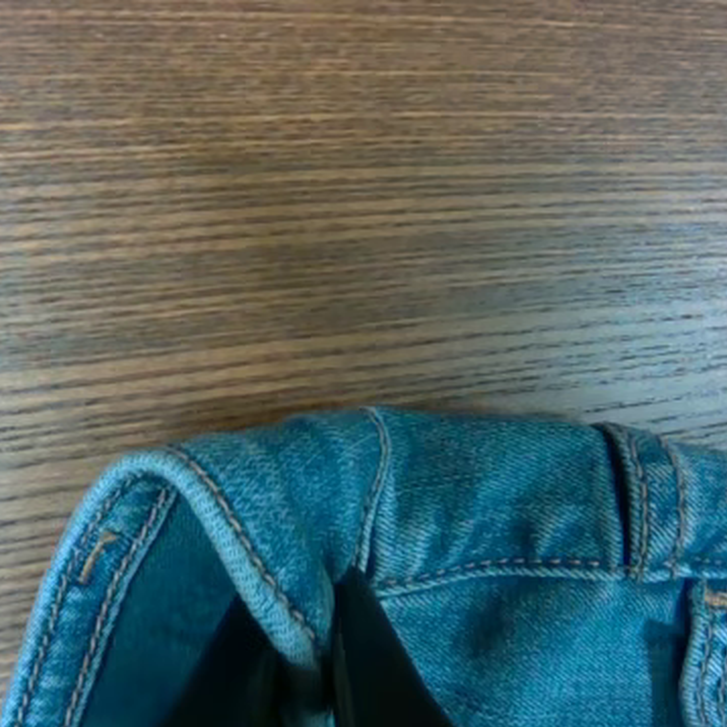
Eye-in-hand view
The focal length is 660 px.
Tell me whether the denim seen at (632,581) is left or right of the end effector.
Right
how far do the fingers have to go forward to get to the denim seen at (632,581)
About 14 mm
